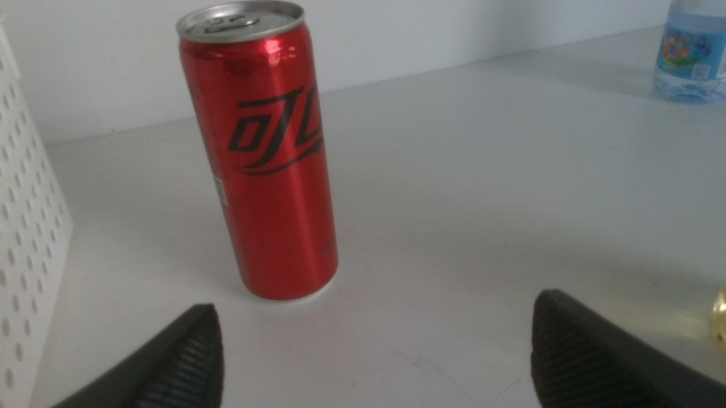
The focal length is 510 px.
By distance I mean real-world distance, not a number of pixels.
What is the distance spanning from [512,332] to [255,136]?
16.0 centimetres

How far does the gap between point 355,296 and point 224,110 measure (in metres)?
0.13

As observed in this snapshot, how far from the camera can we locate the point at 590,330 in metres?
0.09

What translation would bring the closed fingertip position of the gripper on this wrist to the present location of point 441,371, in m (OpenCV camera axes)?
(0.032, 0.051, 0.129)

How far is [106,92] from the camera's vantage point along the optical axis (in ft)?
1.61

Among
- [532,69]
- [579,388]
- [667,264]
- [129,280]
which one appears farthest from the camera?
[532,69]

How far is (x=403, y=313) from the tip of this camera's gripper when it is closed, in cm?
16.4

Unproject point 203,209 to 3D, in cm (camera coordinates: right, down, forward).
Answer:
(-12.2, 0.2, 38.1)

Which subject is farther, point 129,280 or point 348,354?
point 129,280

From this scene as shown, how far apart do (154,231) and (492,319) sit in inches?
9.35

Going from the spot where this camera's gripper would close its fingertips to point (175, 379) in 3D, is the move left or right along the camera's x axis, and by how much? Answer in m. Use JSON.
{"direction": "left", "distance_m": 0.039}

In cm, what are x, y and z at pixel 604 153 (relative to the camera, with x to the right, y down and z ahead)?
(18.3, -4.1, 40.0)

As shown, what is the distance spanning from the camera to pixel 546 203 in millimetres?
352

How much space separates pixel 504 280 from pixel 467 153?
5.93 inches

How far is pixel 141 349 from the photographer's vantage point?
3.68 inches

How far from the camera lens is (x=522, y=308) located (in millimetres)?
276

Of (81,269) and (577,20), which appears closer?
(81,269)

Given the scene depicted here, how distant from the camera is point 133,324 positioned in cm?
28.9

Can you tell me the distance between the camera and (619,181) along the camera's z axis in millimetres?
368

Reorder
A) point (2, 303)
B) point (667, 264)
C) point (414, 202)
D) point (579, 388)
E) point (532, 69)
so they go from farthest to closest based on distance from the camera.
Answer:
point (532, 69)
point (414, 202)
point (667, 264)
point (2, 303)
point (579, 388)

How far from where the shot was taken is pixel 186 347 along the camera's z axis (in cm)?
9.7

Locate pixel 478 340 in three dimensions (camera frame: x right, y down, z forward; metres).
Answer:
(0.056, 0.068, 0.261)

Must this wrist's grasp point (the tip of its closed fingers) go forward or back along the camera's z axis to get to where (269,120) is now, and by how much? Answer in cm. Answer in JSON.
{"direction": "forward", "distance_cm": 9.9}

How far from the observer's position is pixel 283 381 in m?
0.25

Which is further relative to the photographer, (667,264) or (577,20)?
(577,20)

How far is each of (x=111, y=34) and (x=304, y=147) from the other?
1.071 ft

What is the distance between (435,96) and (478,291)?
10.96 inches
